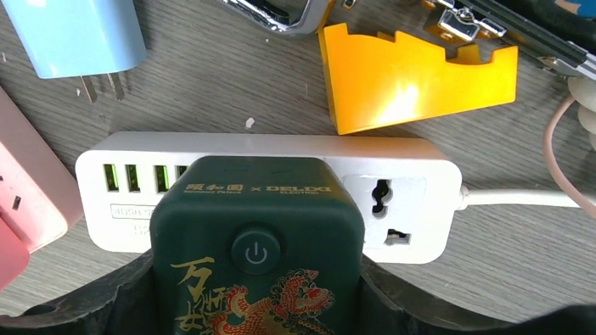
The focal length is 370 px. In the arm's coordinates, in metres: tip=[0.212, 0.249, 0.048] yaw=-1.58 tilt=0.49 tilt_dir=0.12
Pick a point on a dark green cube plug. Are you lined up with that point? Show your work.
Dark green cube plug: pixel (255, 280)
Going straight down, the gripper lands at: (258, 246)
Error right in the image ≈ 0.004 m
Error up in the image ≈ 0.017 m, after correcting for the viewing angle (in raw pixels, the point is below the landing spot)
Image right, in the arm's axes = (cos(yaw), sin(yaw)) = (cos(-1.58), sin(-1.58)) = (-0.009, -1.000)
Image up, in the arm's axes = (-sin(yaw), cos(yaw)) = (1.000, -0.009)
Move = error right × image right + error up × image up = 0.004 × (-0.009, -1.000) + 0.017 × (1.000, -0.009) = (0.017, -0.004) m
Goal = tip + move = (0.212, 0.249) + (0.017, -0.004) = (0.229, 0.245) m
Distance to move = √(0.017² + (-0.004)²) = 0.017 m
Lined up (within 0.02 m)? 0.017 < 0.02, so yes
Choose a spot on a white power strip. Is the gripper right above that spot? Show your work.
White power strip: pixel (404, 200)
Going straight down, the gripper lands at: (258, 246)
Error right in the image ≈ 0.059 m
Error up in the image ≈ 0.017 m
Image right, in the arm's axes = (cos(yaw), sin(yaw)) = (cos(-1.58), sin(-1.58)) = (-0.009, -1.000)
Image up, in the arm's axes = (-sin(yaw), cos(yaw)) = (1.000, -0.009)
Move = error right × image right + error up × image up = 0.059 × (-0.009, -1.000) + 0.017 × (1.000, -0.009) = (0.016, -0.059) m
Goal = tip + move = (0.212, 0.249) + (0.016, -0.059) = (0.228, 0.190) m
Distance to move = √(0.016² + (-0.059)²) = 0.061 m
Lined up (within 0.02 m)? 0.061 ≥ 0.02, so no
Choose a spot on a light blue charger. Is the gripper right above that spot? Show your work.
Light blue charger: pixel (74, 34)
Going straight down, the gripper lands at: (258, 246)
Error right in the image ≈ -0.067 m
Error up in the image ≈ 0.079 m
Image right, in the arm's axes = (cos(yaw), sin(yaw)) = (cos(-1.58), sin(-1.58)) = (-0.009, -1.000)
Image up, in the arm's axes = (-sin(yaw), cos(yaw)) = (1.000, -0.009)
Move = error right × image right + error up × image up = -0.067 × (-0.009, -1.000) + 0.079 × (1.000, -0.009) = (0.080, 0.066) m
Goal = tip + move = (0.212, 0.249) + (0.080, 0.066) = (0.292, 0.315) m
Distance to move = √(0.080² + 0.066²) = 0.104 m
Lined up (within 0.02 m)? 0.104 ≥ 0.02, so no
